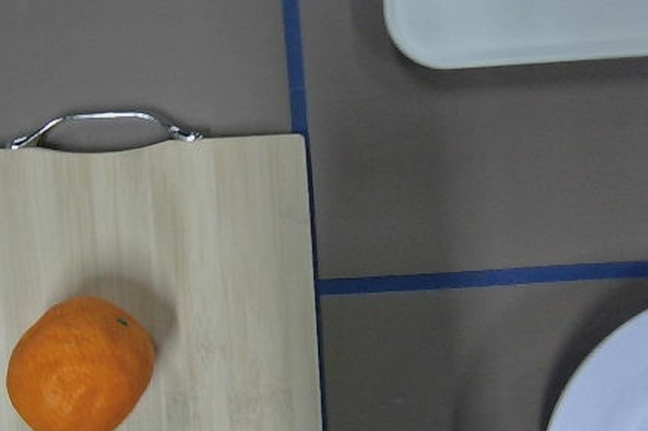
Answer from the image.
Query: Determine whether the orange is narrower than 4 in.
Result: Yes
